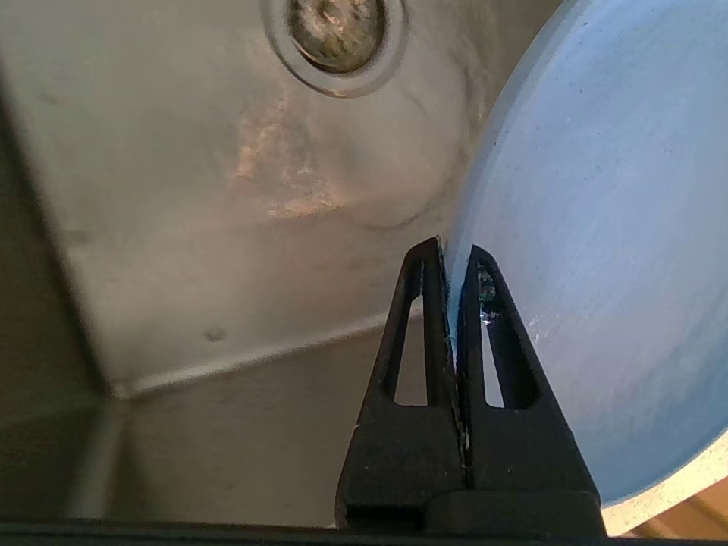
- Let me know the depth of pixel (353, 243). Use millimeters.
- Its depth is about 454 mm.
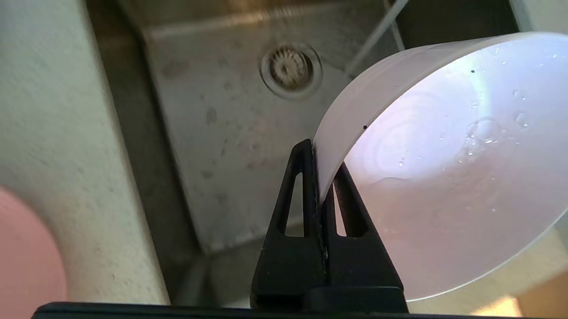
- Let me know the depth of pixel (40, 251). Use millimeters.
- Its depth is about 222 mm.
